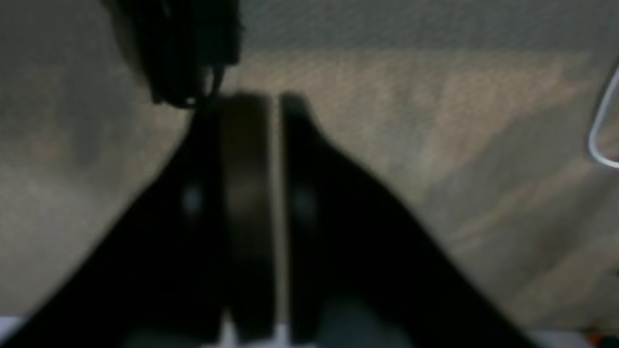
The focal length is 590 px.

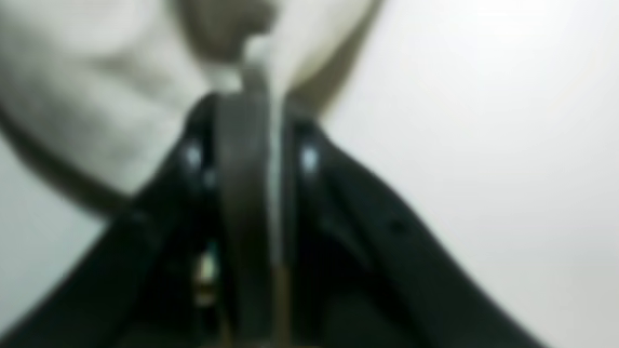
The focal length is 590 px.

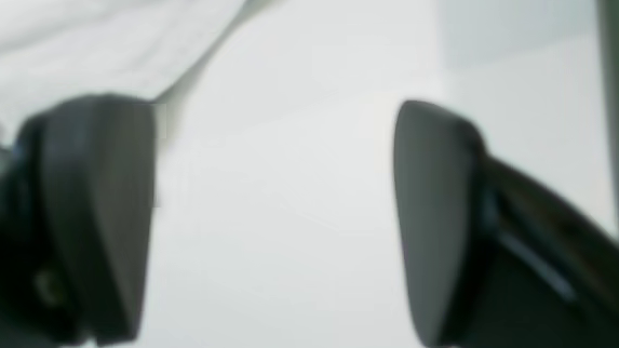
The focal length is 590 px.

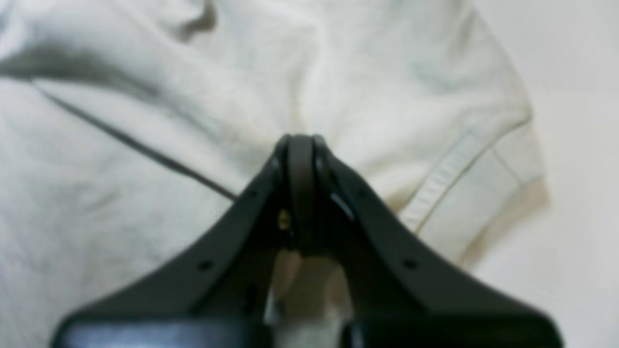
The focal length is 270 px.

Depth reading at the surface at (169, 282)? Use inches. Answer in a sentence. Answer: Its depth is about 2.2 inches.
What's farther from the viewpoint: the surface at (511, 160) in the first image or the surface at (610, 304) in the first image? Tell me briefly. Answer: the surface at (610, 304) in the first image
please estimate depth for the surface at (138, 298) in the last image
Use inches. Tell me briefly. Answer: About 2.1 inches.
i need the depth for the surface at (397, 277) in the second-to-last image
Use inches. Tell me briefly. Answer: About 11.6 inches from the camera.
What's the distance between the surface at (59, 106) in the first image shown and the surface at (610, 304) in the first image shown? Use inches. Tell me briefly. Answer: 36.4 inches or so.
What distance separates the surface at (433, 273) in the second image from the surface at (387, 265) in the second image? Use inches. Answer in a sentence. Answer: They're about 0.2 inches apart.
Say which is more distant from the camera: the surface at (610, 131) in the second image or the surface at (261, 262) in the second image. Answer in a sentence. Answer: The surface at (610, 131) in the second image is farther.
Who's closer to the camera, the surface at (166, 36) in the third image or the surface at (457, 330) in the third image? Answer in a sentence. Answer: That's the surface at (457, 330) in the third image.
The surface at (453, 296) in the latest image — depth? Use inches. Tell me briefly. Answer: Around 2.1 inches.
